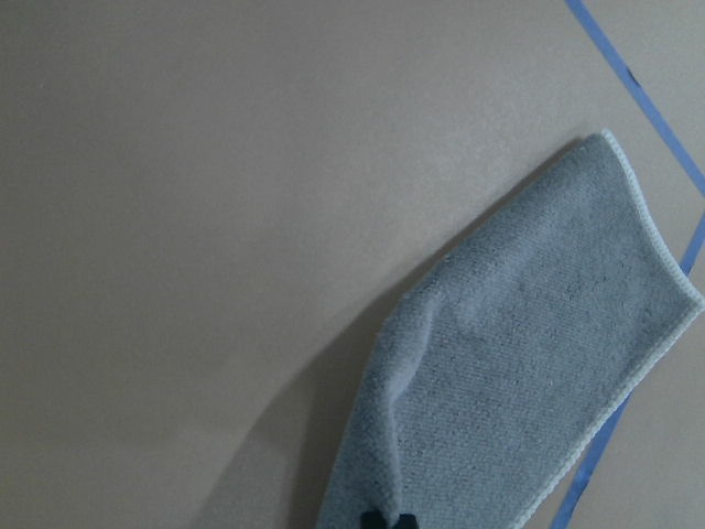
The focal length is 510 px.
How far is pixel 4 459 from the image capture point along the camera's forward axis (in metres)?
0.153

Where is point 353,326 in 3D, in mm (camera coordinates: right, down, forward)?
(0, 24, 203)

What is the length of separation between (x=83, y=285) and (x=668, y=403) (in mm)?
293

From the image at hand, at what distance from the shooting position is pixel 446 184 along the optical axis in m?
0.225

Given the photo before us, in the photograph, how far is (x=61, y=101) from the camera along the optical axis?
0.164 meters

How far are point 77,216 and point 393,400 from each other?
0.130 metres

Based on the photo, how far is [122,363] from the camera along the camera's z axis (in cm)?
16.8

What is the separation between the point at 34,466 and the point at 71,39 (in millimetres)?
136

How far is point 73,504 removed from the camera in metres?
0.160

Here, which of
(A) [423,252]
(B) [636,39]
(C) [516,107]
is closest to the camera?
(A) [423,252]

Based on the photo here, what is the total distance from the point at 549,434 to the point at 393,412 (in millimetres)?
86

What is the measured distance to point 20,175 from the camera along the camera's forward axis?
158 mm

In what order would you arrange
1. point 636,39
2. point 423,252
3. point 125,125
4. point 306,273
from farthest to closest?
point 636,39 > point 423,252 > point 306,273 > point 125,125

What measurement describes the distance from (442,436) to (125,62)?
0.184 metres

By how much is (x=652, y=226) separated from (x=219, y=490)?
0.822 feet

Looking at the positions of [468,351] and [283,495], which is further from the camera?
[468,351]

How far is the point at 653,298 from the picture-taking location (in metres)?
0.272

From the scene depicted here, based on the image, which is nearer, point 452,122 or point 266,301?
point 266,301

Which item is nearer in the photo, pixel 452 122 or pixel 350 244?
pixel 350 244

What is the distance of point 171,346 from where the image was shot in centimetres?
17.4

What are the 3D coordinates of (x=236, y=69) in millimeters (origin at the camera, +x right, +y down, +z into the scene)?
(-43, -73, 189)

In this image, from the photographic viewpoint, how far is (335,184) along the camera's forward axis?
20.3 cm

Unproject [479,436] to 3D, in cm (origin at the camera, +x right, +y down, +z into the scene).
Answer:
(5.4, 7.3, 21.8)
